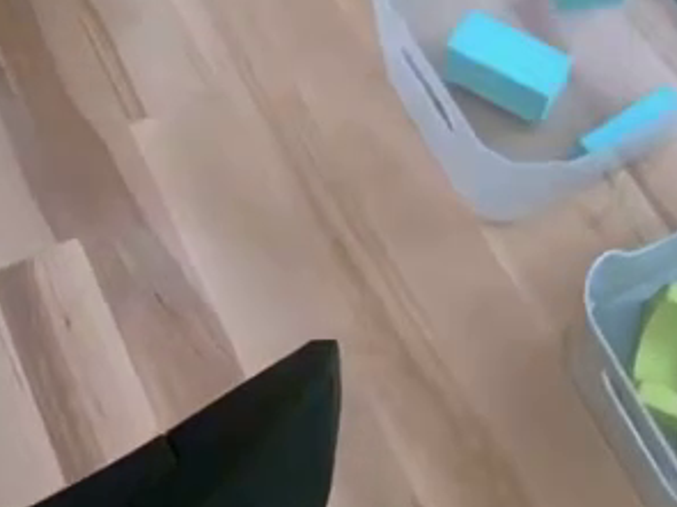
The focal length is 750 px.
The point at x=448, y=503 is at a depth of 33.2 cm.
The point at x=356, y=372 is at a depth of 35.6 cm.
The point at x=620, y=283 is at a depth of 34.1 cm.
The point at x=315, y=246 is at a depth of 37.9 cm.
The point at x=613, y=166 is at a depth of 36.9 cm.
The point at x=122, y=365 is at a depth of 36.4 cm.
